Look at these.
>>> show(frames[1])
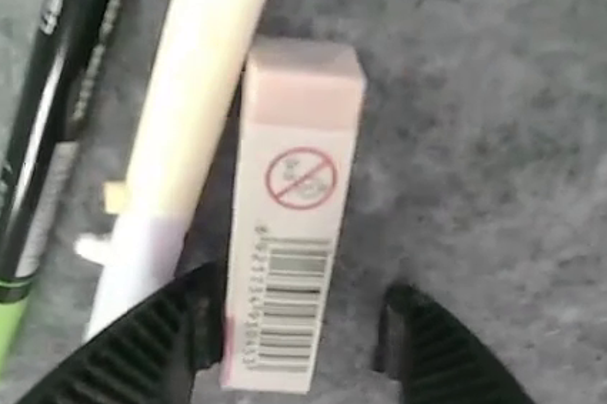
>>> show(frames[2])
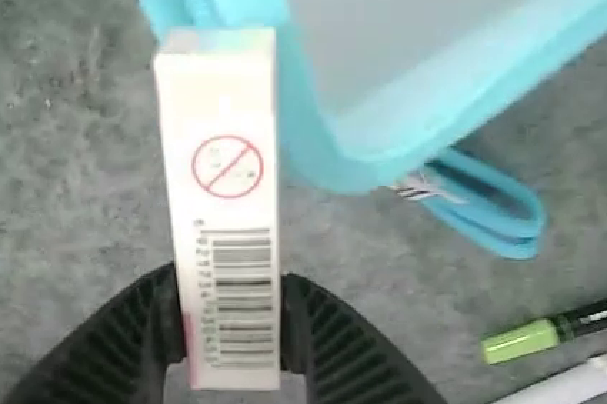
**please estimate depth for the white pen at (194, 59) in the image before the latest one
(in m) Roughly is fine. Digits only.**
0.09

